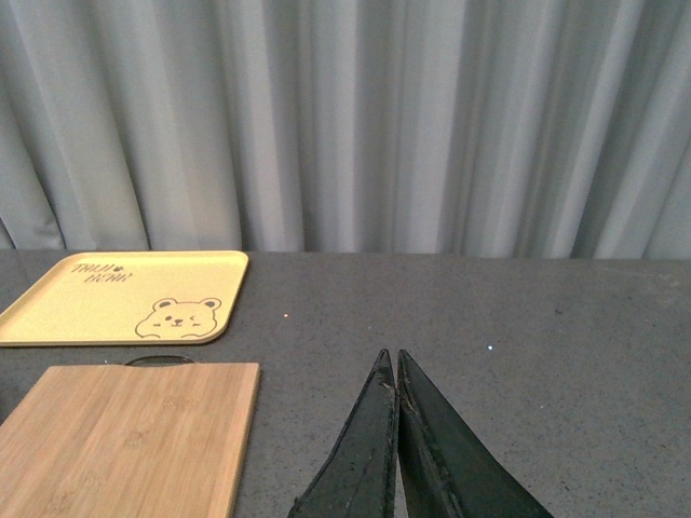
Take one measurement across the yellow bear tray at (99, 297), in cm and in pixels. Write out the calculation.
Physical span: about 30.7 cm
Opposite edges: (17, 300), (236, 296)
Span in pixels = sqrt((236 - 17)^2 + (300 - 296)^2) = 219 px
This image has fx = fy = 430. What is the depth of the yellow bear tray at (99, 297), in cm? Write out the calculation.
Distance from the camera = focal length * physical span / span in pixels = 430 * 30.7 / 219 = 60.3 cm
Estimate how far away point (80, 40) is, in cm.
56.6
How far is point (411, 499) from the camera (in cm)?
7.9
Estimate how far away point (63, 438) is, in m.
0.393
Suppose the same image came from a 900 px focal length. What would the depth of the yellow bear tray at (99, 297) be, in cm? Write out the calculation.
Distance from the camera = focal length * physical span / span in pixels = 900 * 30.7 / 219 = 126.2 cm
